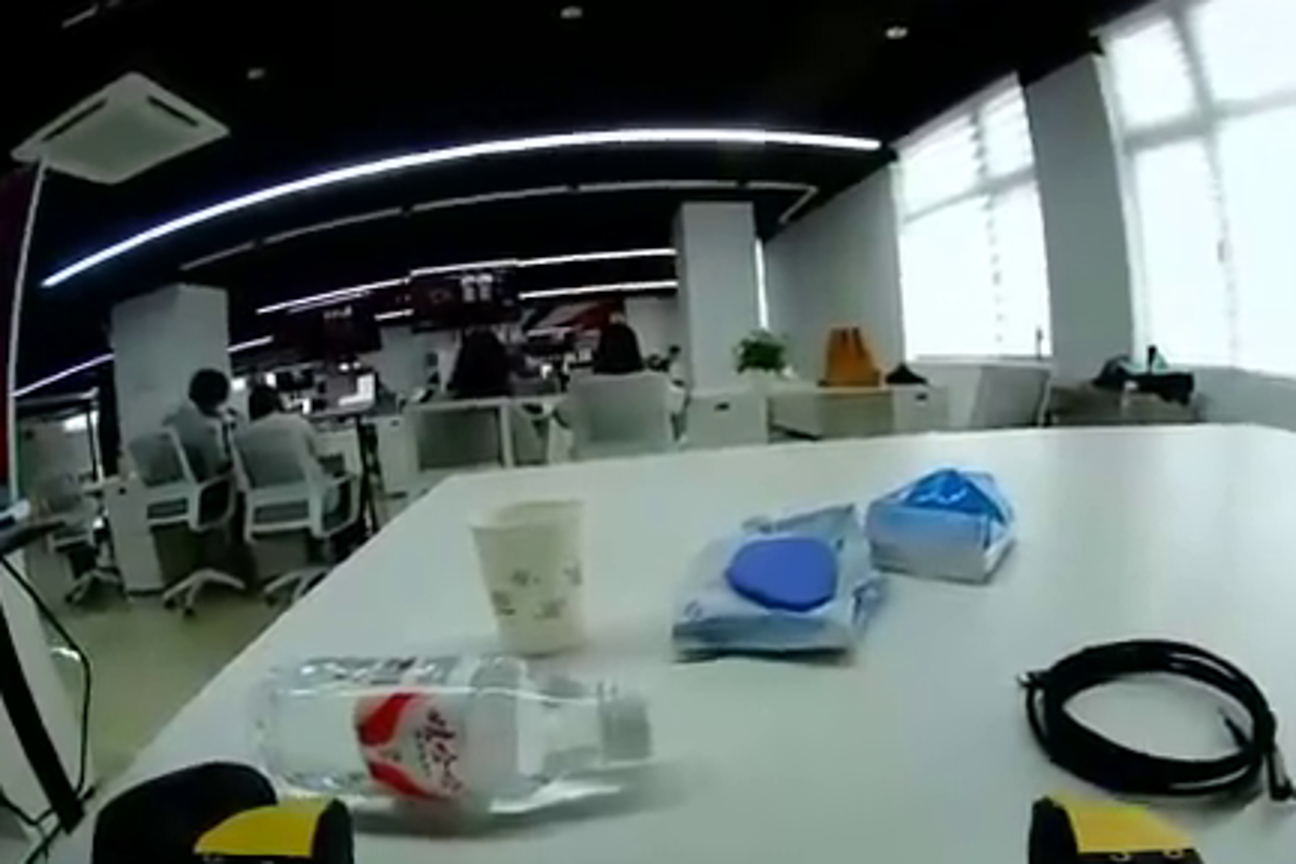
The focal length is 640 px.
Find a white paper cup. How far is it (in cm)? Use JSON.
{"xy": [532, 538], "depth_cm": 35.0}
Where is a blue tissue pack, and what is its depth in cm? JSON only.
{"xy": [787, 589], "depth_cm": 41.3}
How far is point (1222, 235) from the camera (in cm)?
182.2
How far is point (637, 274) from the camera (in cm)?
537.0
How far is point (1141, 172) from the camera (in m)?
2.174
